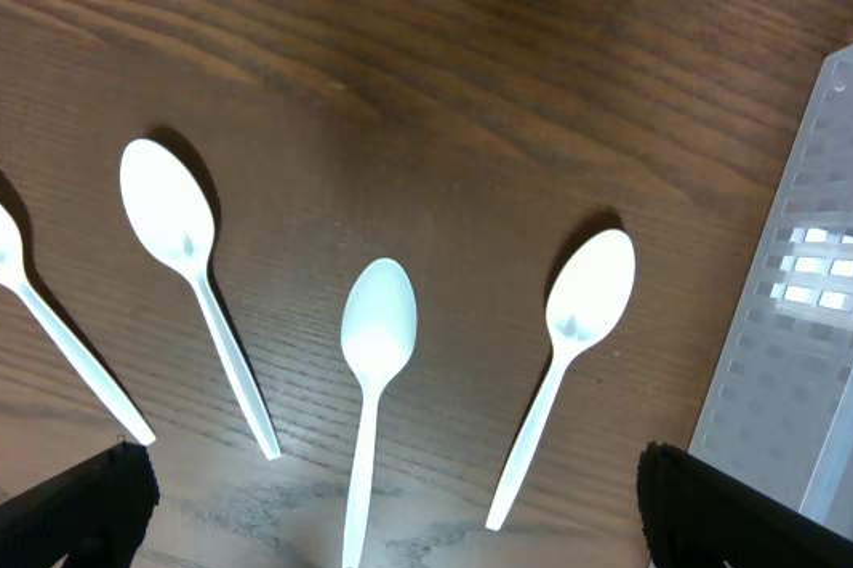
how far is the hand from the white plastic spoon near (x=380, y=314) at the finger tips
[cm] Round it. Don't use digits.
sixteen centimetres
